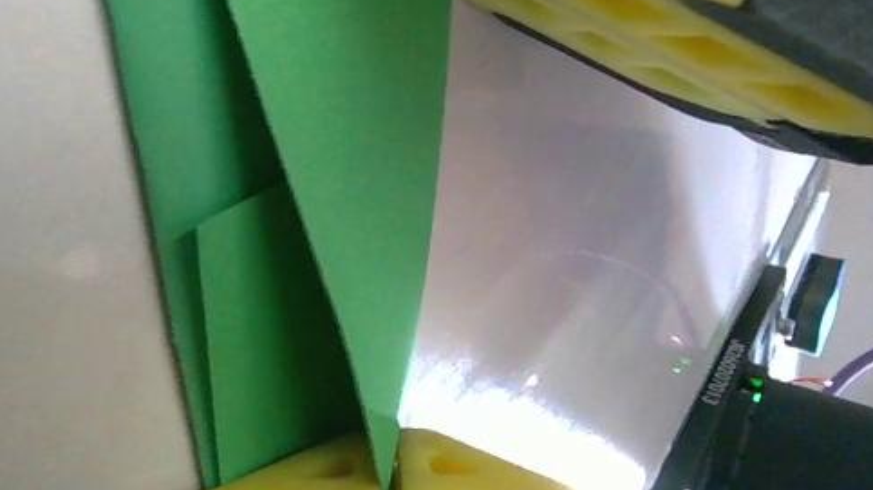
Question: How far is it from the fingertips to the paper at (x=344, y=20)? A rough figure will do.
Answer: around 6 cm

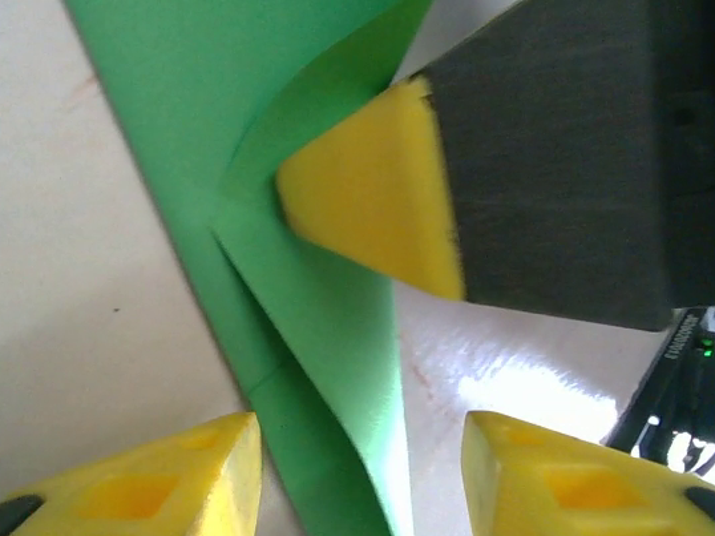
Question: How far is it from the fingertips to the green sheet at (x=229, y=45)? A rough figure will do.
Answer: around 8 cm

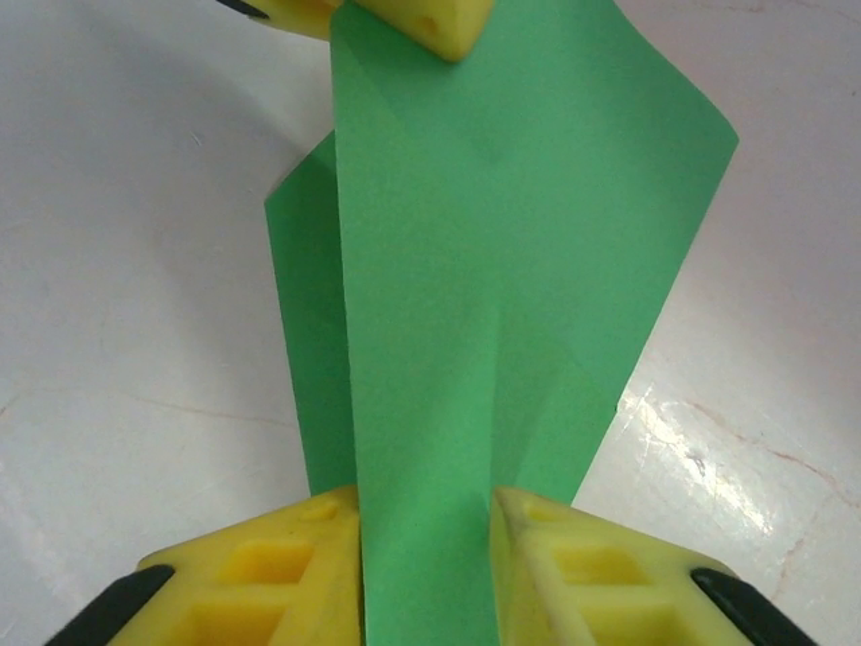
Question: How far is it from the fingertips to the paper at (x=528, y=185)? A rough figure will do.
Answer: around 8 cm

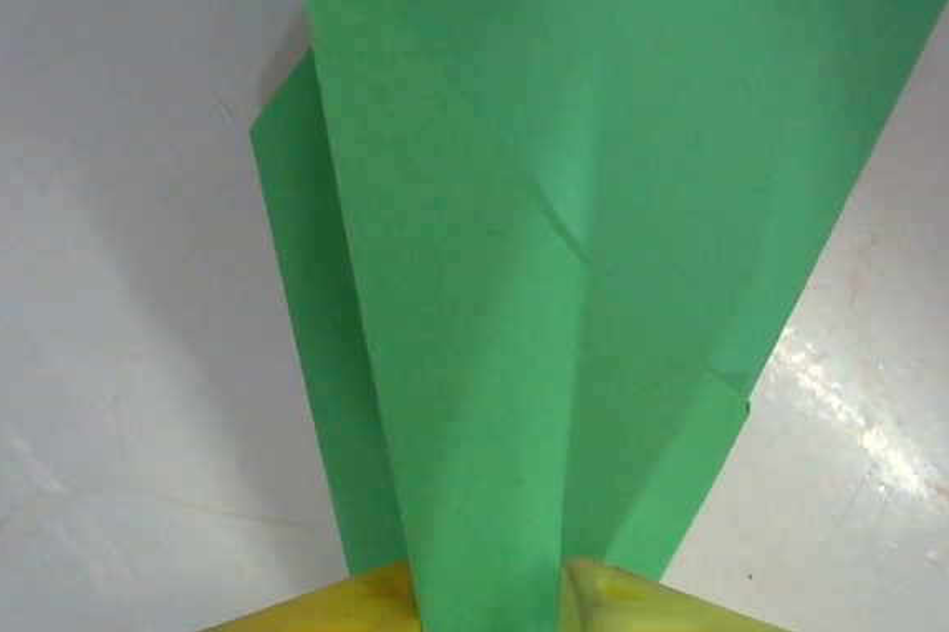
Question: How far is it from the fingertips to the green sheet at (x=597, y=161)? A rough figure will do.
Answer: around 7 cm

